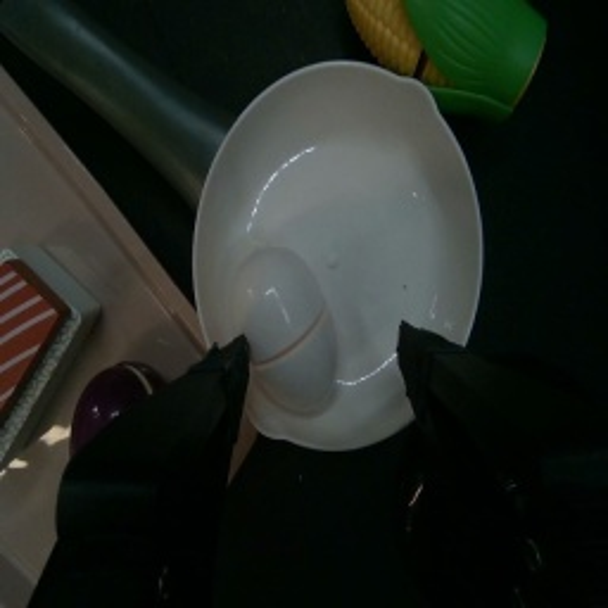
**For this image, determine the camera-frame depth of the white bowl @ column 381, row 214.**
0.175 m

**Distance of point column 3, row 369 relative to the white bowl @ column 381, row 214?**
0.199 m

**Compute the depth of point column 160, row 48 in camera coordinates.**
0.197 m

